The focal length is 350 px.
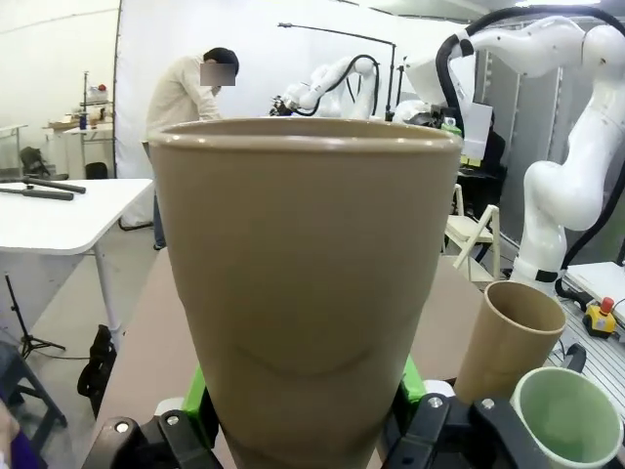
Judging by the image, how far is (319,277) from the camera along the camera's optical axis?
0.065 meters

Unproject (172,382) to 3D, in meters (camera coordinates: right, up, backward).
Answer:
(-0.153, -0.160, -0.359)

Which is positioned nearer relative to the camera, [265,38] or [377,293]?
[377,293]

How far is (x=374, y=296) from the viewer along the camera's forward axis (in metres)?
0.070

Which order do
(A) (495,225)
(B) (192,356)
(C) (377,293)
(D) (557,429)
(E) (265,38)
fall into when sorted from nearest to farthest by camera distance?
(C) (377,293) → (D) (557,429) → (B) (192,356) → (A) (495,225) → (E) (265,38)

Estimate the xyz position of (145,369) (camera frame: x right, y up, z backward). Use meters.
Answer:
(-0.191, -0.152, -0.370)

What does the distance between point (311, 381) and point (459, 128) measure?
21.70 inches

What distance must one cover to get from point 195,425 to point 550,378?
0.735ft

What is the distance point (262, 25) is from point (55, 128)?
2340 mm

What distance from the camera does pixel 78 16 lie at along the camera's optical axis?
3007 millimetres

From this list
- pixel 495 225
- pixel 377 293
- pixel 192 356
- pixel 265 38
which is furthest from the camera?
pixel 265 38

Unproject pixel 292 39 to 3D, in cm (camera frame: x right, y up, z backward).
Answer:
(-13.0, 172.2, -269.7)

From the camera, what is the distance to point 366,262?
0.216 ft

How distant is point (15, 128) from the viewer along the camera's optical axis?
126.46 inches

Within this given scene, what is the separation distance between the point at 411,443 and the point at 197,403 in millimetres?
66

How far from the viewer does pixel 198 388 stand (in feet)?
0.357

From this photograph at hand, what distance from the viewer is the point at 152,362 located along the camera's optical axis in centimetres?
38.4

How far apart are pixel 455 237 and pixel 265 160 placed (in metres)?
1.692

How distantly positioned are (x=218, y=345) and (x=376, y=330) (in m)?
0.037

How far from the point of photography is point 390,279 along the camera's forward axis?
7.0 cm

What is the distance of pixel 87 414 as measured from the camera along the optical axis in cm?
114.0

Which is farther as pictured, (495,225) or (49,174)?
(49,174)

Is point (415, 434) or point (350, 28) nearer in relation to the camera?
point (415, 434)
